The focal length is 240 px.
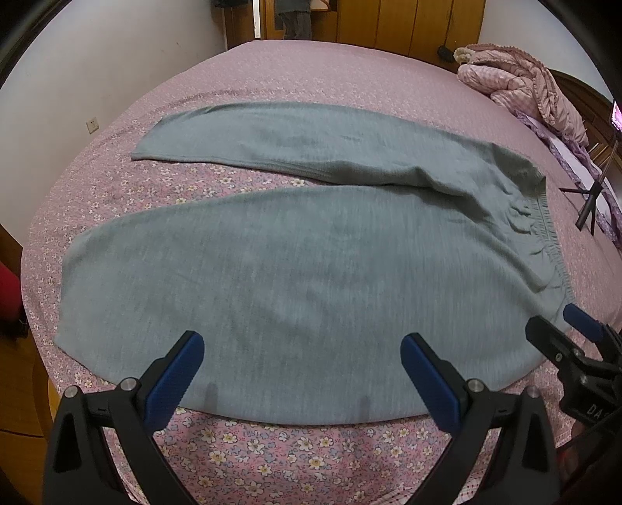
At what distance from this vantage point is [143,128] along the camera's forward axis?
10.91 inches

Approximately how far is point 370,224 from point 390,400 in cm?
13.0

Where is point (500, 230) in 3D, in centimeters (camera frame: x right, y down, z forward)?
(20.1, -3.4, 17.9)

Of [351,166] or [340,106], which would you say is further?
[340,106]

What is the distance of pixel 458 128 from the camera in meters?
0.30

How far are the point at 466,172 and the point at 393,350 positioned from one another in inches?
9.31

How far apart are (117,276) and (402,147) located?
12.83 inches

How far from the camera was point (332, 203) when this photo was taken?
0.627ft

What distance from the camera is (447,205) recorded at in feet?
0.62

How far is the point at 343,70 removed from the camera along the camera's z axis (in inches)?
17.45

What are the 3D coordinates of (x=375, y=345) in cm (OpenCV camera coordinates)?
(4.6, 5.1, 14.0)

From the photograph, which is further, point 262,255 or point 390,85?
point 390,85

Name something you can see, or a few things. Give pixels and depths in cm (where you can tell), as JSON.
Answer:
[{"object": "pink flowered bed", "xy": [311, 70], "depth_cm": 42.9}, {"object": "crumpled pink quilt", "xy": [521, 81]}, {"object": "white wall", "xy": [97, 78]}]

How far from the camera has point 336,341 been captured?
0.14 meters

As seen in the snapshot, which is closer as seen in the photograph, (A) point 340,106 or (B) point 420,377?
(B) point 420,377

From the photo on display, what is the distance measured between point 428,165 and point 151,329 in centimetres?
30.5

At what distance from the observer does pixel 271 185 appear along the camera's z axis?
0.665ft

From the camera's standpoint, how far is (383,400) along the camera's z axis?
123mm
